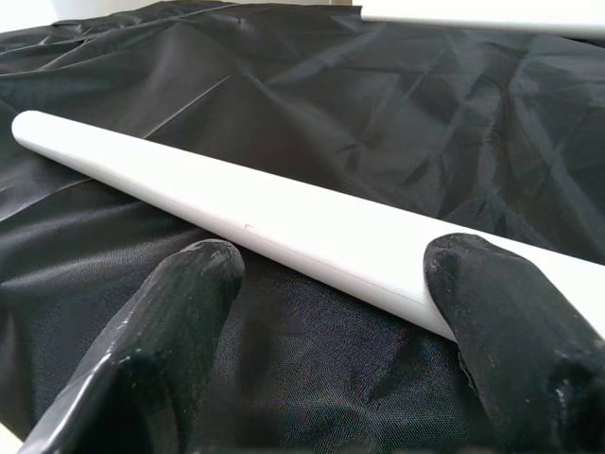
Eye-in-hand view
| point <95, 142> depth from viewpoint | 19 centimeters |
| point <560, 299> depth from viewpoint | 6 centimeters |
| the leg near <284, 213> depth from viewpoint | 13 centimeters |
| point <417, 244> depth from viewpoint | 11 centimeters |
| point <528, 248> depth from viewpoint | 10 centimeters |
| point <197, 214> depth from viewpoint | 15 centimeters |
